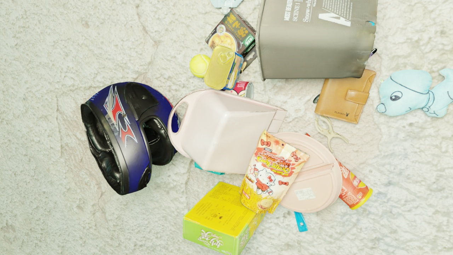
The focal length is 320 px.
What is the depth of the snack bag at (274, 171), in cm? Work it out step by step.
Edges: (287, 143), (249, 209)
Actual span: about 19.1 cm
Apparent span = sqrt((287 - 249)^2 + (209 - 143)^2) = 76 px
Distance = focal length * actual span / apparent span = 320 * 19.1 / 76 = 80.4 cm
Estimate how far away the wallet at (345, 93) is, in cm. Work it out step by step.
Edges: (365, 69), (347, 122)
Actual span: about 13.3 cm
Apparent span = sqrt((365 - 347)^2 + (122 - 69)^2) = 56 px
Distance = focal length * actual span / apparent span = 320 * 13.3 / 56 = 76.0 cm
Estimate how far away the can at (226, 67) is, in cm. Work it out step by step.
Edges: (230, 48), (216, 89)
Actual span: about 10.7 cm
Apparent span = sqrt((230 - 216)^2 + (89 - 48)^2) = 43 px
Distance = focal length * actual span / apparent span = 320 * 10.7 / 43 = 79.6 cm
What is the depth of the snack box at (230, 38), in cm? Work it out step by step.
Edges: (217, 24), (256, 56)
Actual span: about 13.3 cm
Apparent span = sqrt((256 - 217)^2 + (56 - 24)^2) = 50 px
Distance = focal length * actual span / apparent span = 320 * 13.3 / 50 = 85.1 cm
